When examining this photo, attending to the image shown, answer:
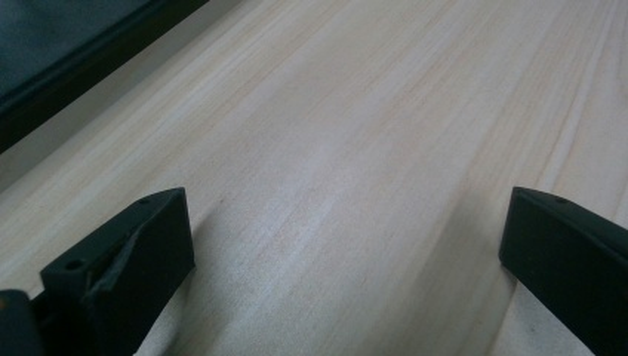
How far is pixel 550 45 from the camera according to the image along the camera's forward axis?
138mm

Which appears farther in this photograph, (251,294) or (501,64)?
(501,64)

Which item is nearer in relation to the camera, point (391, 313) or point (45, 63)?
point (391, 313)

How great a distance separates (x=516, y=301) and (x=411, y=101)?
0.249 feet

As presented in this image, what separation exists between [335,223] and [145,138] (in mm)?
76

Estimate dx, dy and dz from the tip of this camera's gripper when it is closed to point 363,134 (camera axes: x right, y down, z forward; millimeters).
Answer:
(8, -24, 4)

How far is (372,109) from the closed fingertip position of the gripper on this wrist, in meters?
0.037

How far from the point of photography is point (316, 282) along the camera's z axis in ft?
0.308

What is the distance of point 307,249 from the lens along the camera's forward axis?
3.87 inches

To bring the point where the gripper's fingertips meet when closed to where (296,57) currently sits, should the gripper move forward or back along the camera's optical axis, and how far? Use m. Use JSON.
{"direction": "forward", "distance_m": 0.023}

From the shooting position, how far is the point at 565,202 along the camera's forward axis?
0.241 feet

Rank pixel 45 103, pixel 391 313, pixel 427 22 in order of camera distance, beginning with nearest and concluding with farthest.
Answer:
pixel 391 313 → pixel 45 103 → pixel 427 22

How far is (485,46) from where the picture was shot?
5.43 inches

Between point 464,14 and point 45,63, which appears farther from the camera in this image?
point 464,14

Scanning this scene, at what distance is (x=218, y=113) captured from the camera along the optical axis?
123mm

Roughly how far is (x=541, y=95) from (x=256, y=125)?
4.38 inches

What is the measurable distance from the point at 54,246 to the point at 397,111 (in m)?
0.124

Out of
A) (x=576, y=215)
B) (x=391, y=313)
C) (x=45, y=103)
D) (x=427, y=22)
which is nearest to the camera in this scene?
(x=576, y=215)

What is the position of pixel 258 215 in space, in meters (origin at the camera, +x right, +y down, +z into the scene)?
(-0.018, 0.012, 0.104)

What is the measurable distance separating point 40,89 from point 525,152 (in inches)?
6.73

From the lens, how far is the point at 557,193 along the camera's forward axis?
106 mm

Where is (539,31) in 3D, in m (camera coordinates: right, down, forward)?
(0.100, -0.065, 0.141)

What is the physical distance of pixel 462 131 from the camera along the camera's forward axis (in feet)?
0.386

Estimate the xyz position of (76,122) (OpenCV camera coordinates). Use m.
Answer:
(-0.091, -0.021, 0.122)

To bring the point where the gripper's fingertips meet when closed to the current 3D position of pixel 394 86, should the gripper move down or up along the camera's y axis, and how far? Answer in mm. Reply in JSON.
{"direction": "up", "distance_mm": 44}

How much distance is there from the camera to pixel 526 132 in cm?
11.7
